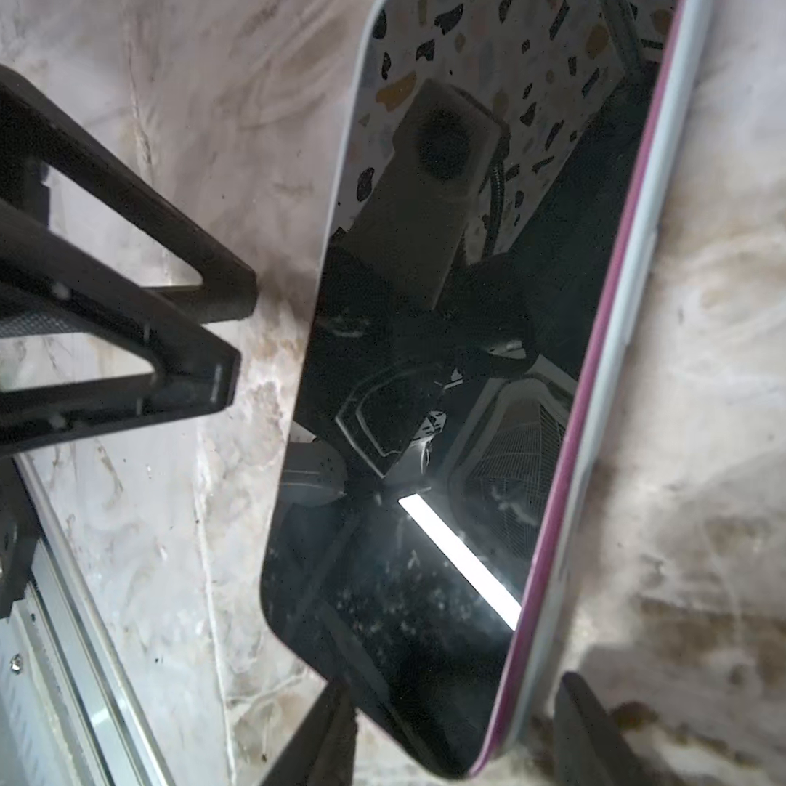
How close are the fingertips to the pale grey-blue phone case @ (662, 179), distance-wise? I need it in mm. 97 mm
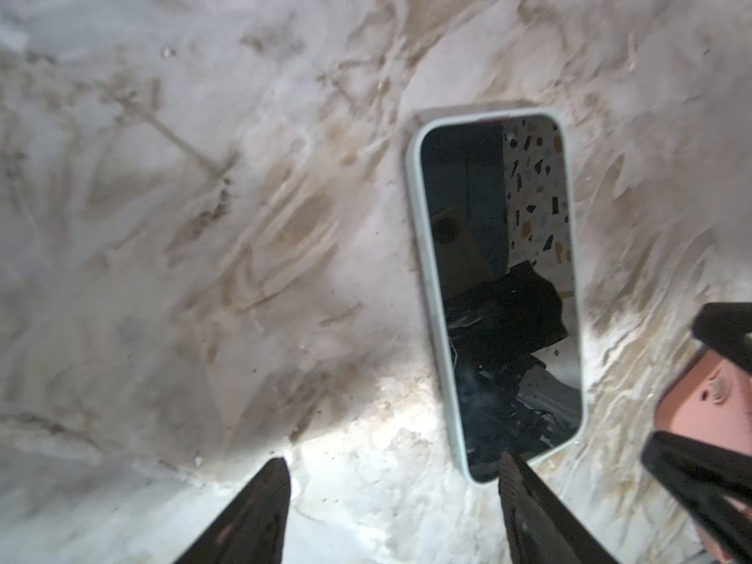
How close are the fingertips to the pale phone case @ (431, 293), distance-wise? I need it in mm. 67 mm
